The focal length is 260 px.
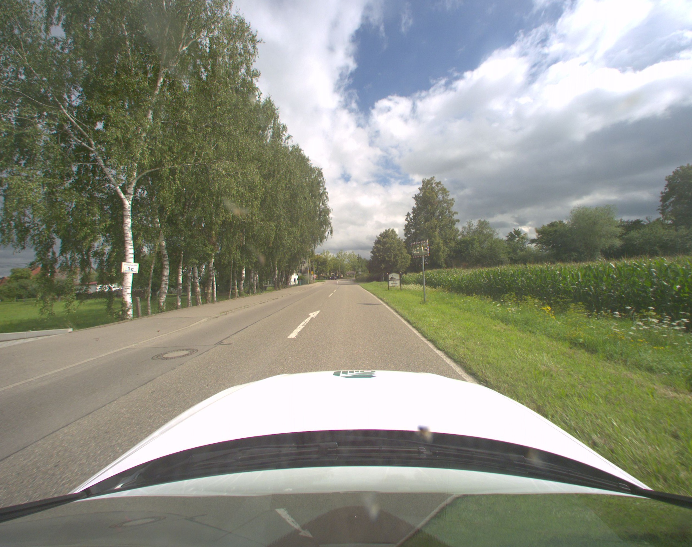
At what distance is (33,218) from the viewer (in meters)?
8.23

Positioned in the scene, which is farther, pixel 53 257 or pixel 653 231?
pixel 653 231

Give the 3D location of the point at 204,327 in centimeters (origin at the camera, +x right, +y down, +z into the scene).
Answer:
(-446, 168, 791)

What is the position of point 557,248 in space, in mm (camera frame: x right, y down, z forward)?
(40304, -4500, 50507)

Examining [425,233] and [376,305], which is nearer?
[376,305]

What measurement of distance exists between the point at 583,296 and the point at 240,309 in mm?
14098

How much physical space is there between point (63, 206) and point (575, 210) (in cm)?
6690

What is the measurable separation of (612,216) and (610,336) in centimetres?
5980

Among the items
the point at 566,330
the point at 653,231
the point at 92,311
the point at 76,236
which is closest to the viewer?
the point at 566,330

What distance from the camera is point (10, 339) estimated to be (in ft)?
23.2

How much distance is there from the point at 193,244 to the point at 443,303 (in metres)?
12.2

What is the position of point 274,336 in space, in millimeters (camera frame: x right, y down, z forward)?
(-1906, 1598, 6452)

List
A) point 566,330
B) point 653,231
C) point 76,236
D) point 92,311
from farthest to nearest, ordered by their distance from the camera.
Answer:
1. point 653,231
2. point 92,311
3. point 76,236
4. point 566,330

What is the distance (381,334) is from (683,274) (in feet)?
27.0

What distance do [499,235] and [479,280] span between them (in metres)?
51.2

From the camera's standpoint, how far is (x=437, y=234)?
51925mm

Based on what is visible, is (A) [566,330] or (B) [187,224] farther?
(B) [187,224]

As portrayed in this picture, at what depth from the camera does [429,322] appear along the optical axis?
7.44 metres

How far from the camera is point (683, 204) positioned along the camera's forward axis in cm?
5149

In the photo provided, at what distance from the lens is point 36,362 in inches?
188

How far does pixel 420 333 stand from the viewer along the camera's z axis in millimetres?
6417

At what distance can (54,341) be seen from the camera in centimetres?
631

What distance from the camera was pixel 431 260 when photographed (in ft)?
192
